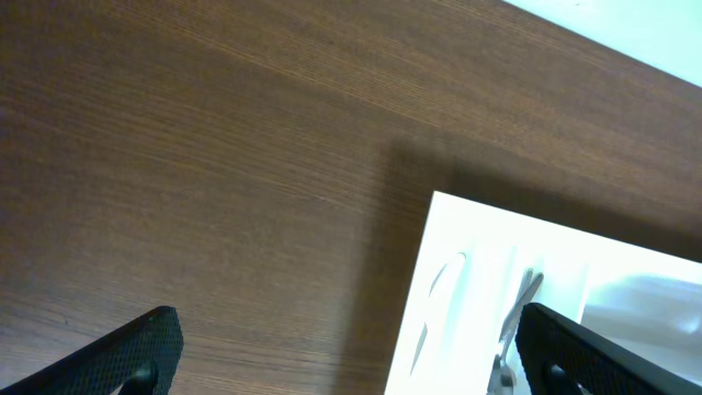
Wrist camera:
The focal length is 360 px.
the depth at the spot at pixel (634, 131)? Roughly 40.7 cm from the viewpoint.
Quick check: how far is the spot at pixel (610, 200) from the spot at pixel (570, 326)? Straight line: 40.8 cm.
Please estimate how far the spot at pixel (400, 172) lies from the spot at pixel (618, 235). Around 27.2 cm.
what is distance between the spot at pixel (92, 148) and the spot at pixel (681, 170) They're about 62.5 cm apart.
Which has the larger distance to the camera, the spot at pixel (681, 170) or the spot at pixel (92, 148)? Farther: the spot at pixel (681, 170)
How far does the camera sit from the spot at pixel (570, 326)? Somewhere near 7.7 cm.
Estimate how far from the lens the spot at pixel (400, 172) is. The camera is 35.0 cm from the spot at pixel (400, 172).
